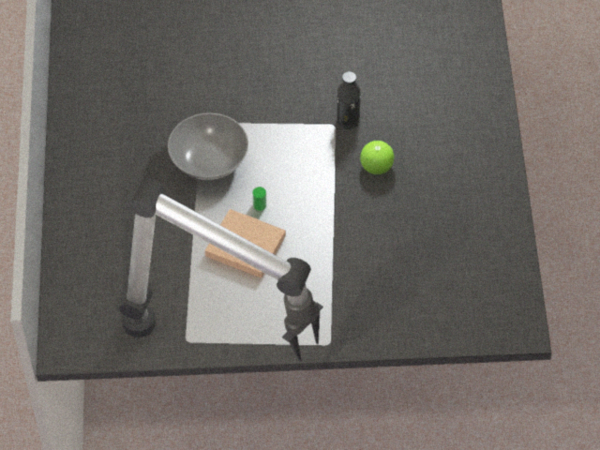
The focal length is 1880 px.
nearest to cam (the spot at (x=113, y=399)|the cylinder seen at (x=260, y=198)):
the cylinder seen at (x=260, y=198)
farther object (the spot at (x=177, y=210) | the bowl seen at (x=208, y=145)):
the bowl seen at (x=208, y=145)
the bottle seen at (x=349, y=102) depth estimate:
4.31 m
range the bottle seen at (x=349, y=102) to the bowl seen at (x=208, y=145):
0.34 m
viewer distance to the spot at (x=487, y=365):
5.10 m
